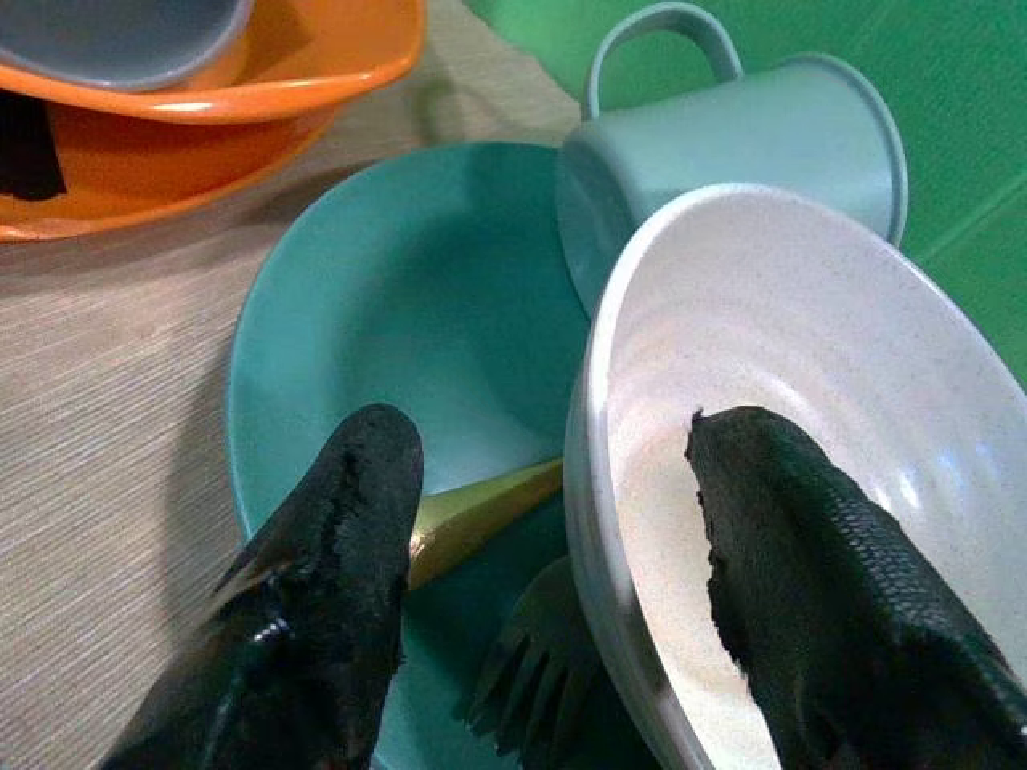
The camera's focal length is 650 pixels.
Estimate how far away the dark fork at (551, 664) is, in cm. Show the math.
Actual size: about 2.1 cm
Edges: (495, 643), (593, 680)
Apparent size = sqrt((593 - 495)^2 + (680 - 643)^2) = 105 px
Distance = focal length * actual size / apparent size = 650 * 2.1 / 105 = 13.0 cm
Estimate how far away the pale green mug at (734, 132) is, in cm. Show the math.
Actual size: about 8.7 cm
Edges: (558, 173), (881, 99)
Apparent size = sqrt((881 - 558)^2 + (173 - 99)^2) = 331 px
Distance = focal length * actual size / apparent size = 650 * 8.7 / 331 = 17.1 cm
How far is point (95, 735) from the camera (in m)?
0.11
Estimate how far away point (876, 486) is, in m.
0.18
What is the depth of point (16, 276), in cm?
14.9
